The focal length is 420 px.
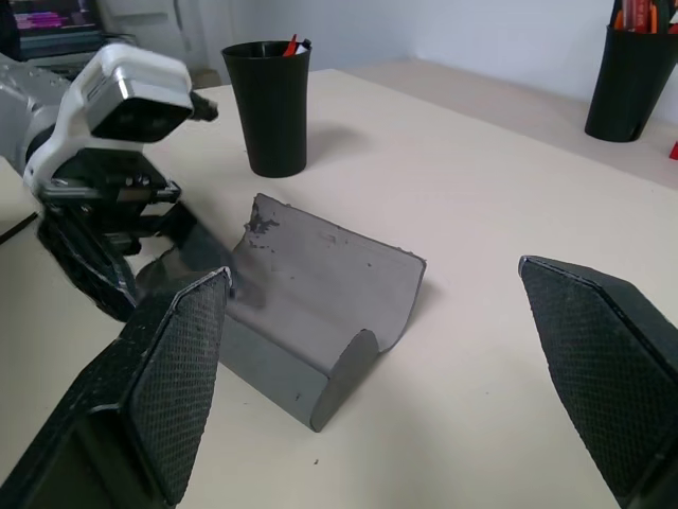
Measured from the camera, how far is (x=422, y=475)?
0.184 m

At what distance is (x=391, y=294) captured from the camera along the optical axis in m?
0.263

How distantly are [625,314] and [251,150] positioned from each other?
38.6 cm

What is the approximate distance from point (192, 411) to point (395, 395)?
161 millimetres

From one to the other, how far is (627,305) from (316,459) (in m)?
0.161

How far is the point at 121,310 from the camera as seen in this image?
0.189 metres

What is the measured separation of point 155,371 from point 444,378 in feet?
0.626

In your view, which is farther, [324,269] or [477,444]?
[324,269]

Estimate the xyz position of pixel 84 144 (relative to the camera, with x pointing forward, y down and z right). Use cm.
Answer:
(22.2, -5.9, -13.5)

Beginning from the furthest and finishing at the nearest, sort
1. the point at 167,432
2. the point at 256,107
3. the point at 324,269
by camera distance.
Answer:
the point at 256,107
the point at 324,269
the point at 167,432

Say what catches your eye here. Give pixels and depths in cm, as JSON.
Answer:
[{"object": "case", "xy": [318, 306], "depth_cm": 26.6}]

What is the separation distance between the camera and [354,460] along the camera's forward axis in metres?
0.191

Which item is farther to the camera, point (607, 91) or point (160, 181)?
point (607, 91)

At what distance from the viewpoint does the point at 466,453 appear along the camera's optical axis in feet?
0.624

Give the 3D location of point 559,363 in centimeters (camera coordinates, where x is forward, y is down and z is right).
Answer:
(8.4, 2.2, 4.6)

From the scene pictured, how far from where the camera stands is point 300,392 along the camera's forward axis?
199mm

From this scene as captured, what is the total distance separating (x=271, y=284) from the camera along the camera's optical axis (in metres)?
0.282

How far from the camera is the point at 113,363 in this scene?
61 mm
